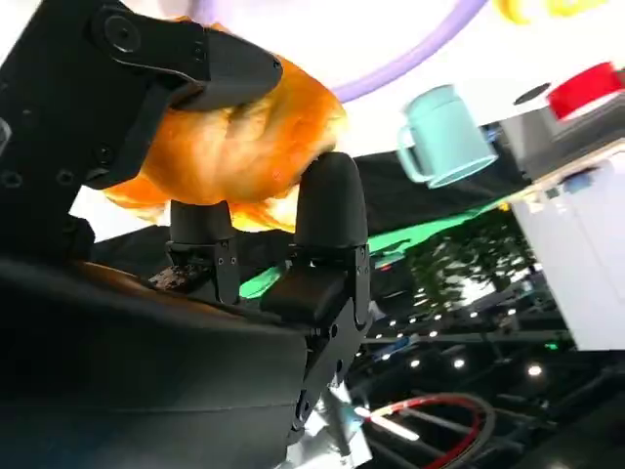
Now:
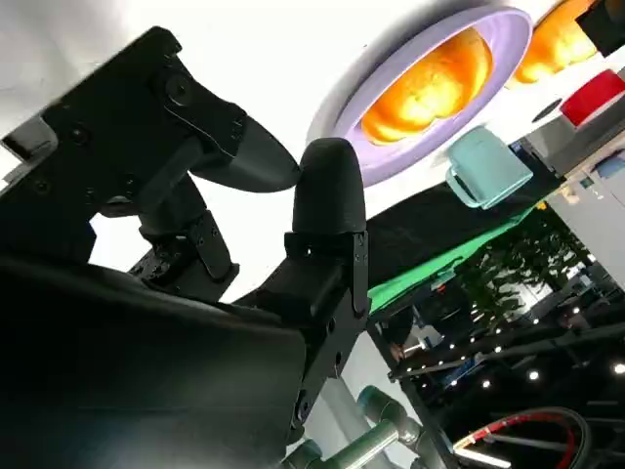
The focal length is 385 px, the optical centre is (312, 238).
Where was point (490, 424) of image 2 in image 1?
[409, 400]
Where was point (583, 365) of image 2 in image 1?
[504, 362]
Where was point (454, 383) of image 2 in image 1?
[386, 357]
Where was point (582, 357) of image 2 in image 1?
[505, 354]
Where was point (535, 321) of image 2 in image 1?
[472, 315]
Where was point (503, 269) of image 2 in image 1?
[455, 261]
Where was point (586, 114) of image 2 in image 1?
[572, 109]
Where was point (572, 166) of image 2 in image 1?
[543, 173]
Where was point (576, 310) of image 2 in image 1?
[512, 311]
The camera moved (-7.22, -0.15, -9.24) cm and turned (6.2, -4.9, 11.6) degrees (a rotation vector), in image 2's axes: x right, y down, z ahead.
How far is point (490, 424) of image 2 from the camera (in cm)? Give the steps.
Match in image 1: (409, 400)
Lens distortion: small
Without the rotation = (409, 400) rotated by (-6.2, 4.9, -11.6) degrees = (489, 428)
Parallax in y = 428 − 424 = 4 px, too small to triangulate
Estimated depth ≈ 448.5 cm
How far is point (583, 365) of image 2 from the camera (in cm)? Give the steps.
Match in image 1: (504, 362)
Lens distortion: small
Without the rotation = (504, 362) rotated by (-6.2, 4.9, -11.6) degrees = (583, 368)
Parallax in y = 368 − 365 = 3 px, too small to triangulate
Estimated depth ≈ 412.5 cm
